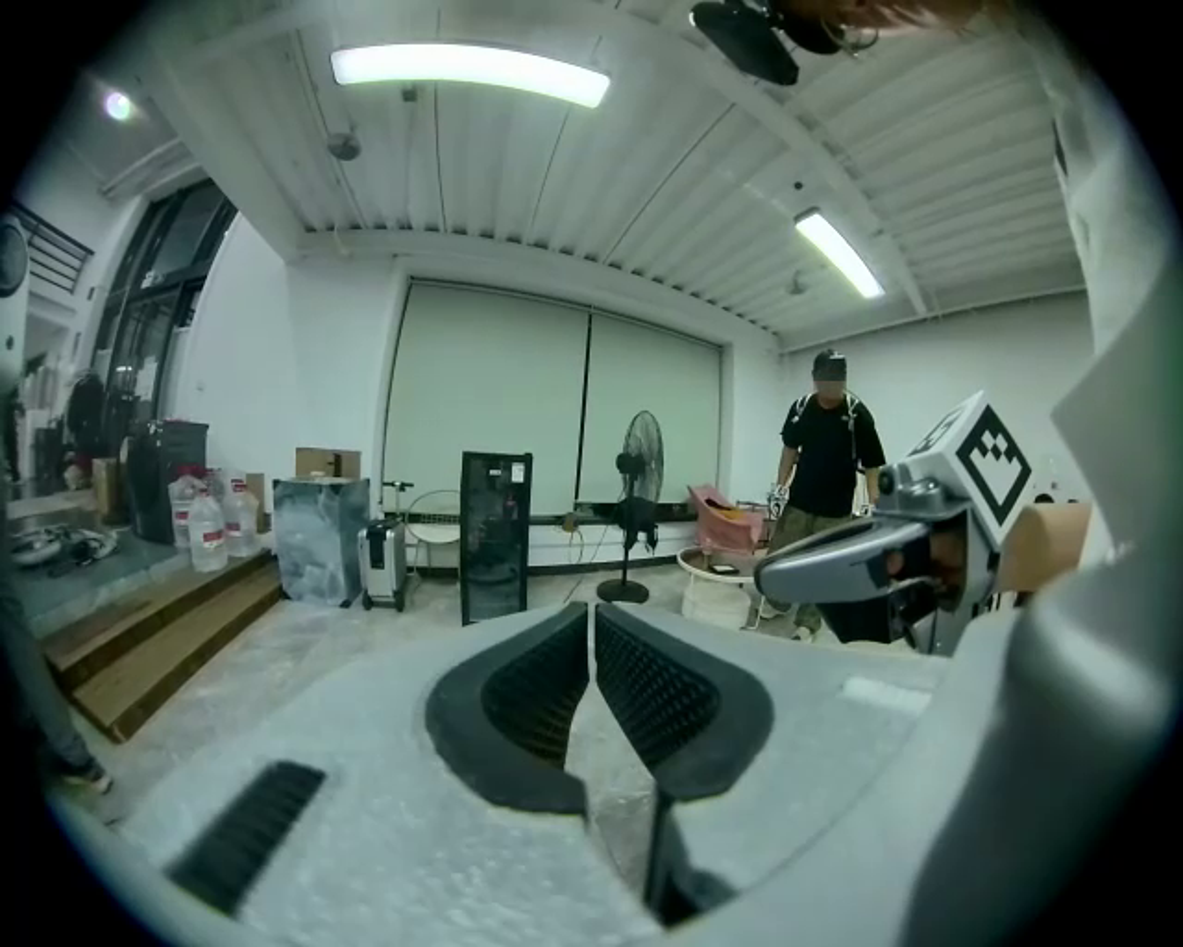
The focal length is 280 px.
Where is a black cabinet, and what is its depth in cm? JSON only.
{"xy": [496, 537], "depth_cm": 149.7}
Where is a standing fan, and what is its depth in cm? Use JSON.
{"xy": [642, 463], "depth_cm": 207.8}
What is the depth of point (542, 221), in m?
1.860
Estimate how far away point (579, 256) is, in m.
2.328
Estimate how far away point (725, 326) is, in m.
2.996
